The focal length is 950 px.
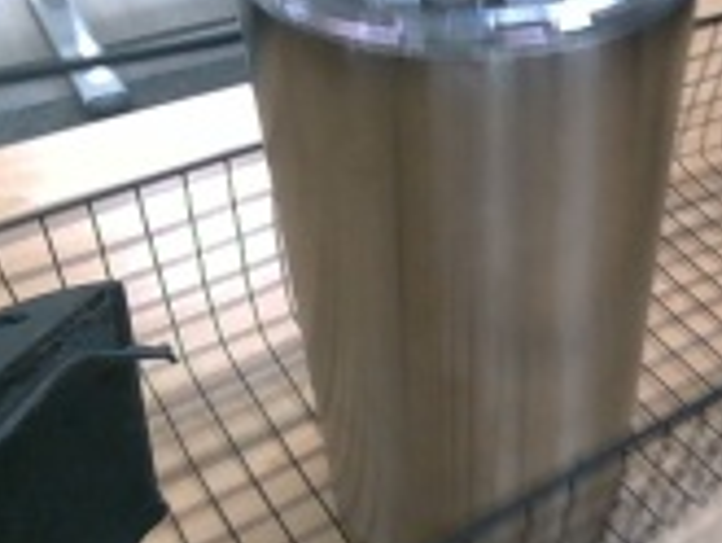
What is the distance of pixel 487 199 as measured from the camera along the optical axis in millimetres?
174

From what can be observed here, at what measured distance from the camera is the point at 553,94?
16.2cm

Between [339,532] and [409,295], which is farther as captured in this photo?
[339,532]

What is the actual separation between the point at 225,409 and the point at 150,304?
0.193 feet

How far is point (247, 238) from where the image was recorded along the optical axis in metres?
0.378

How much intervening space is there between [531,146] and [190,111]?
307 mm

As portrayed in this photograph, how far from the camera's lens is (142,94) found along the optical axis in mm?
1572

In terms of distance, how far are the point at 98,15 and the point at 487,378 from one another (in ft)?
6.068

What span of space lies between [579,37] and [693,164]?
0.269m

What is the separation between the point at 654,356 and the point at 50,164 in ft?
0.857

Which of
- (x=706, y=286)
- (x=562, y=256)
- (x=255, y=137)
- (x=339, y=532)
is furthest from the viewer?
(x=255, y=137)

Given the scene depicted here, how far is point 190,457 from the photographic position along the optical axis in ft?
0.985

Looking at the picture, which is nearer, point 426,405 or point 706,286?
point 426,405

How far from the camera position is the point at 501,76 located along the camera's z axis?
0.520ft

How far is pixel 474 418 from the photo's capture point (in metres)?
0.209

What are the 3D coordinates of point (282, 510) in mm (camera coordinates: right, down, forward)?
(-22, 70, 284)

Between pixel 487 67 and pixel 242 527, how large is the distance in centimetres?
17.1

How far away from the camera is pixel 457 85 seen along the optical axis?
160 mm

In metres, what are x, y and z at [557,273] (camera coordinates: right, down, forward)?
(0.040, 0.000, 0.187)

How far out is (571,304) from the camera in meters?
0.193

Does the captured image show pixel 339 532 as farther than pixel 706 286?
No

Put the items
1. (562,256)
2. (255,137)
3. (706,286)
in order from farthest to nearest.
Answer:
(255,137), (706,286), (562,256)

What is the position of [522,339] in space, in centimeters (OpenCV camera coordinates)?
(3.4, 1.4, 19.5)
